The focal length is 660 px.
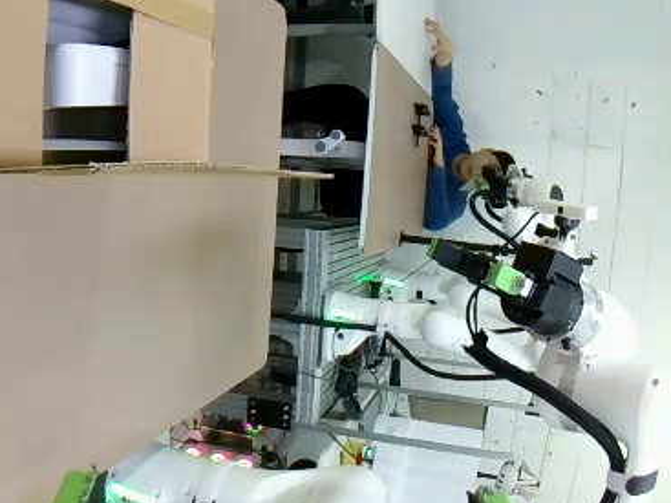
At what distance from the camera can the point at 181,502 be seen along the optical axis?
0.85 meters

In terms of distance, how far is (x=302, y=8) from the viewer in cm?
292.6

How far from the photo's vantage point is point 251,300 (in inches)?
39.51

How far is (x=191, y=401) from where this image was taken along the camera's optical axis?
0.83m

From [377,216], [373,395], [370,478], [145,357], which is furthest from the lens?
[373,395]

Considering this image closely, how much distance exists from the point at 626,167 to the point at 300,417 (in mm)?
2039

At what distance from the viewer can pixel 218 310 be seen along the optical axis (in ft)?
2.93

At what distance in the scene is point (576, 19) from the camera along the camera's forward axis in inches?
115.46

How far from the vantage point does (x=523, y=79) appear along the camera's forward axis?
10.009 ft

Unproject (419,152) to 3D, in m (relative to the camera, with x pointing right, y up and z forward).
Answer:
(0.312, 0.364, 2.418)

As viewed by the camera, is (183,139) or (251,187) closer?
(183,139)

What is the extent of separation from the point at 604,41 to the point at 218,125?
2662 mm

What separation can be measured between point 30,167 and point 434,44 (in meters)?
2.43

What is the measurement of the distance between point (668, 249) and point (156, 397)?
284.9 cm

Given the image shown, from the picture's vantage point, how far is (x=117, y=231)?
65.4cm

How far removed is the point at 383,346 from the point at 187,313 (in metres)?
1.80

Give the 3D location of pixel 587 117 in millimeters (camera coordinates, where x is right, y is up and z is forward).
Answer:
(1209, 651, 2988)

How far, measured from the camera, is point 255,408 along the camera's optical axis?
2.02 metres

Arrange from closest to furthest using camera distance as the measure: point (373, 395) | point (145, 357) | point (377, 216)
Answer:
1. point (145, 357)
2. point (377, 216)
3. point (373, 395)

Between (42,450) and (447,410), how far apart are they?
2.34m

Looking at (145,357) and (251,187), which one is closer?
(145,357)

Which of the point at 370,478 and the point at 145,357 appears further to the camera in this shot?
the point at 370,478

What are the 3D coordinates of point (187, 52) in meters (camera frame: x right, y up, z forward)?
(-0.123, 0.174, 0.547)
